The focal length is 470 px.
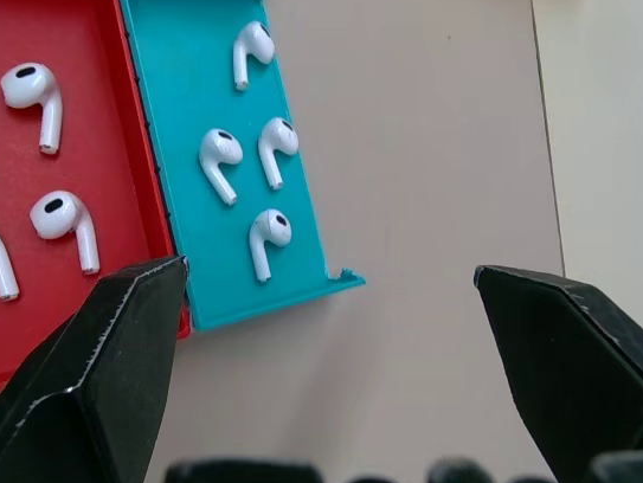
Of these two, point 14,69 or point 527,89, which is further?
point 527,89

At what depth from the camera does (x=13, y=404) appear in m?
0.05

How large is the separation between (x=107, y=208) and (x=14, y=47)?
6.4 centimetres

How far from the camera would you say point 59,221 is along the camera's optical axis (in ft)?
0.49

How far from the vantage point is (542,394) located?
0.08 m

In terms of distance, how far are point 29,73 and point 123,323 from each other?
0.421ft

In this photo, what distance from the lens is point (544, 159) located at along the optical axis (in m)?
0.31

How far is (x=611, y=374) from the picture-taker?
0.07 m

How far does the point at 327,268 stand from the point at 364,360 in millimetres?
44

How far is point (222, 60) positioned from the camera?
0.20 meters

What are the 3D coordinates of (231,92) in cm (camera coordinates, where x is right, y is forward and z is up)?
(-3.9, 20.0, 6.4)

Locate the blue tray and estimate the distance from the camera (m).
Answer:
(178,166), 0.184 m

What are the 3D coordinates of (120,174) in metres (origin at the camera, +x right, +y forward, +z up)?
(-0.075, 0.171, 0.025)

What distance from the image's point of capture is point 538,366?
0.08 metres

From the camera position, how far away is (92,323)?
0.07 meters

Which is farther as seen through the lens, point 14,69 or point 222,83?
point 222,83

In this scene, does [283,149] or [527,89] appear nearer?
[283,149]

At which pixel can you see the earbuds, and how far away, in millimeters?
(219, 148), 183 millimeters

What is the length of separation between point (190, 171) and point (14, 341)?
0.283ft
